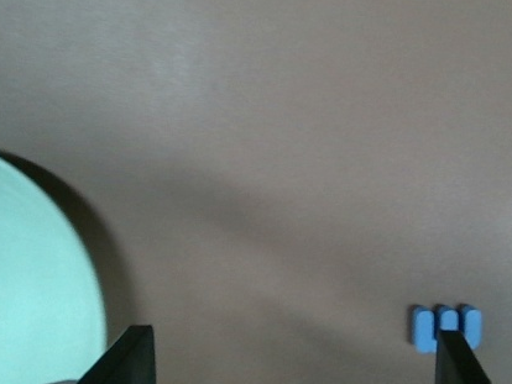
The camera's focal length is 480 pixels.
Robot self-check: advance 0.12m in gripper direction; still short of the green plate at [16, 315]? No
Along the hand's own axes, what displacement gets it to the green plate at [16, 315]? 0.152m left, 0.020m down, 0.082m forward
